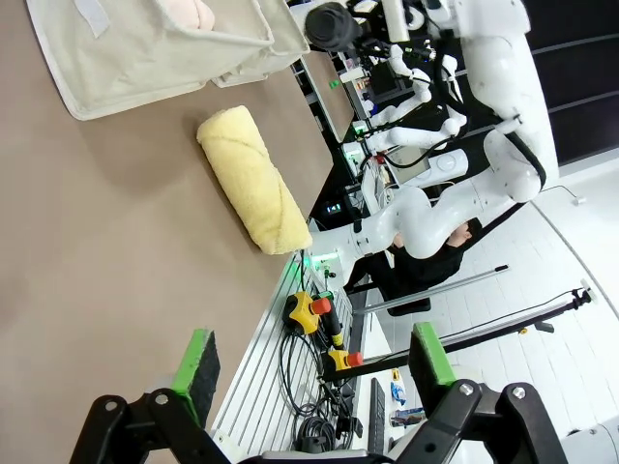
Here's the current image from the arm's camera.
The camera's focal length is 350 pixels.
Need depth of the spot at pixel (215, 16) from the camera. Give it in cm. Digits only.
44.2
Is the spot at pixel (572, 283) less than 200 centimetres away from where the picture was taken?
No.
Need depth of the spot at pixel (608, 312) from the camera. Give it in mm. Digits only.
2059
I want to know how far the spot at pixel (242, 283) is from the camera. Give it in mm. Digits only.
446
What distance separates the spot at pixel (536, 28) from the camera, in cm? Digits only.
303.9
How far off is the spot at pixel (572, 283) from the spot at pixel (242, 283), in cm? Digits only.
320.6
